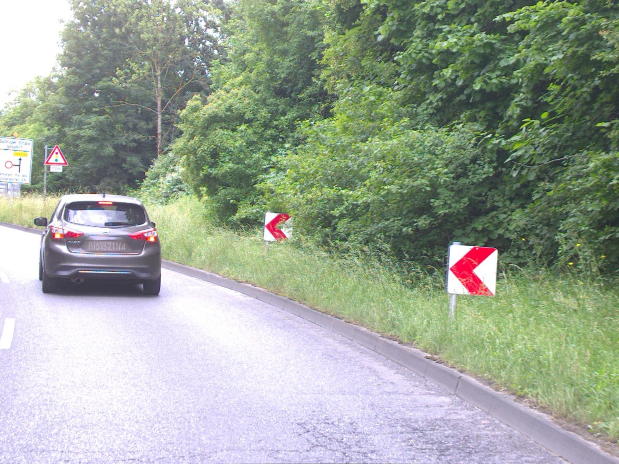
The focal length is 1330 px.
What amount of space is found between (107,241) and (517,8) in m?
6.73

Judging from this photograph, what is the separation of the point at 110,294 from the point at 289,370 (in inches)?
338

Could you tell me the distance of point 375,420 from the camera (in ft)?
31.3

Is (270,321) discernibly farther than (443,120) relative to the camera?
No

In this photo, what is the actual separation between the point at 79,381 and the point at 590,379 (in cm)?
454

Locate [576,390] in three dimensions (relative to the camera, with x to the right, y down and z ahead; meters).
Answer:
(1.77, 1.04, 8.77)

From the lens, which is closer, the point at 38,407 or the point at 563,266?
the point at 38,407

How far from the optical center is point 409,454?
8.29 metres

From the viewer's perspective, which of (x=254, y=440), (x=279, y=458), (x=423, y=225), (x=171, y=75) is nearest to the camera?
(x=279, y=458)

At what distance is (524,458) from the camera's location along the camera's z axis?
26.7ft

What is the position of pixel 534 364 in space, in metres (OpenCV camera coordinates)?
(1.67, 0.98, 9.82)

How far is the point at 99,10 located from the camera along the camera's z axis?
2672 inches

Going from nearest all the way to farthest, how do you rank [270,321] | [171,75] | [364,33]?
[270,321] → [364,33] → [171,75]

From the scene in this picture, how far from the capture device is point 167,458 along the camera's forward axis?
26.2ft

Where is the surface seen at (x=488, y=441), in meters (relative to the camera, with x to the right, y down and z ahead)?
(1.17, 1.37, 8.68)

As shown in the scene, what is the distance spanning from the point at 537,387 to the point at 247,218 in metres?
21.6

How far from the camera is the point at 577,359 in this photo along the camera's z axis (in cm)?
896

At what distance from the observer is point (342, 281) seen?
17.4 metres

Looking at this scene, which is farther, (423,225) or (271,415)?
(423,225)

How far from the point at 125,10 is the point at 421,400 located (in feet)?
186

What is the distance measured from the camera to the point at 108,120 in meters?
66.2

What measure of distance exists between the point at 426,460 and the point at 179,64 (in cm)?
6274

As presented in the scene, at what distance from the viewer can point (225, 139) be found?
3287 centimetres
